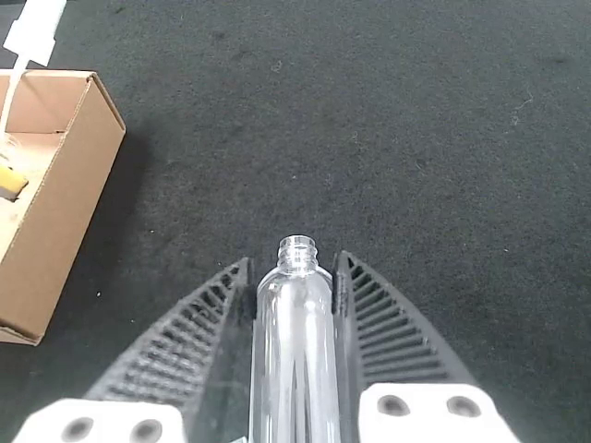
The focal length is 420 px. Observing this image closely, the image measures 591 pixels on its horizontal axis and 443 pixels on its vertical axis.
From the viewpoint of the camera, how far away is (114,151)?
0.289 metres

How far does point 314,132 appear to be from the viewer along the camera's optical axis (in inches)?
11.26

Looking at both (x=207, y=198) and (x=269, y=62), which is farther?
(x=269, y=62)

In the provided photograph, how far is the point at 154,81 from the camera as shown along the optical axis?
332 millimetres

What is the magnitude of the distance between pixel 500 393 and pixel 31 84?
305mm

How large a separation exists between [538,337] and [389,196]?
105 mm

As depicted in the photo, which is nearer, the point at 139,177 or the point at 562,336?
the point at 562,336

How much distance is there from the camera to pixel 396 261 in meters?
0.228

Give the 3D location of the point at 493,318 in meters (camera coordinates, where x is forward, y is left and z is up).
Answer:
(0.206, -0.100, -0.050)

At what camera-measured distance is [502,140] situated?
0.263m

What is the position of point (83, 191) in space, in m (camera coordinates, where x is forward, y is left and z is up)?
(0.256, 0.126, 0.016)

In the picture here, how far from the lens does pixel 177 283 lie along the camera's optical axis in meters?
0.238

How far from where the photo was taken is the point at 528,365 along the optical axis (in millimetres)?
192

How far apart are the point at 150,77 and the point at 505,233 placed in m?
0.279

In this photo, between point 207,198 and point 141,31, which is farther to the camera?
point 141,31

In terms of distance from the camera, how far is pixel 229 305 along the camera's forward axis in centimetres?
11.5

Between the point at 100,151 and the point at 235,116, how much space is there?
0.307ft
